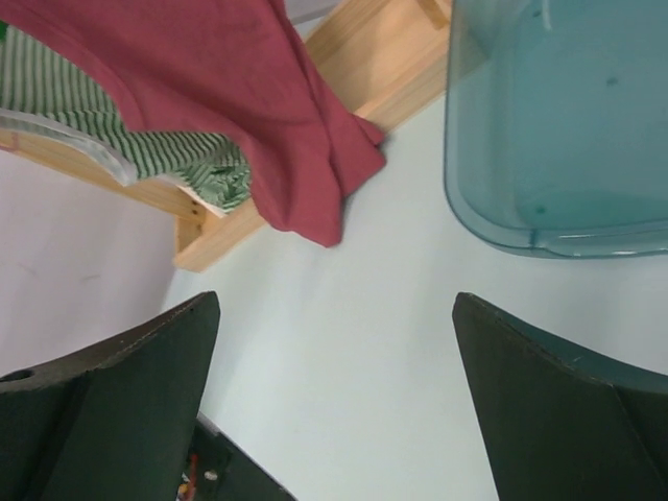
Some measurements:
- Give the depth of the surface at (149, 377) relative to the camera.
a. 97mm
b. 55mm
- a
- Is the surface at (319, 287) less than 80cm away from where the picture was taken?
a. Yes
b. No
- a
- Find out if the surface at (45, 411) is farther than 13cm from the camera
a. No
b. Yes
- a
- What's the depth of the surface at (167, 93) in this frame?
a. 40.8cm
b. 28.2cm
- a
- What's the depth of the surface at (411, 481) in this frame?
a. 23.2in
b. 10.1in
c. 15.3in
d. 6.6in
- c
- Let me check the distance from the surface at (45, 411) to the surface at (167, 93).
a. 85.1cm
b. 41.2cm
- b
